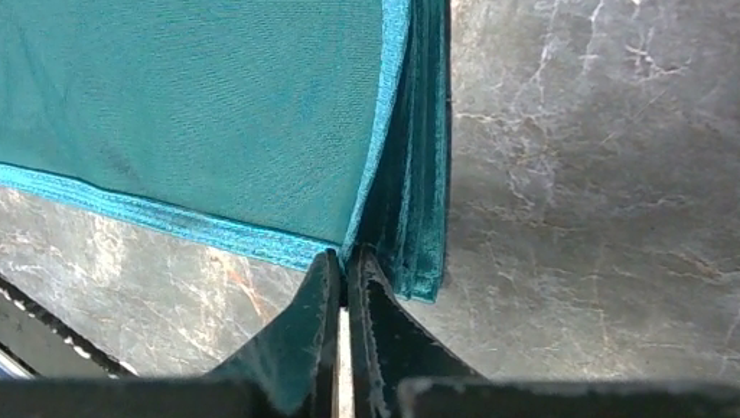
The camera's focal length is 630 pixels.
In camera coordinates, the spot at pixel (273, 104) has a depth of 15.9 centimetres.
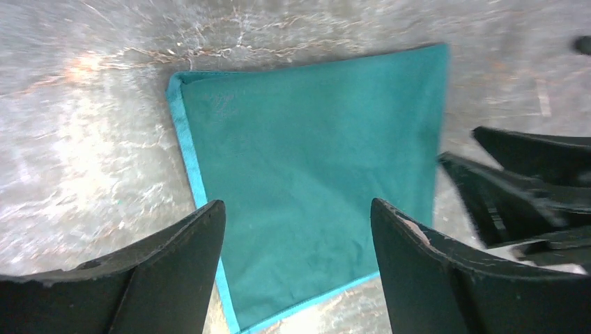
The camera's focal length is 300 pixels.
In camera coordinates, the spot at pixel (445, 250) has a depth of 8.4 centimetres.
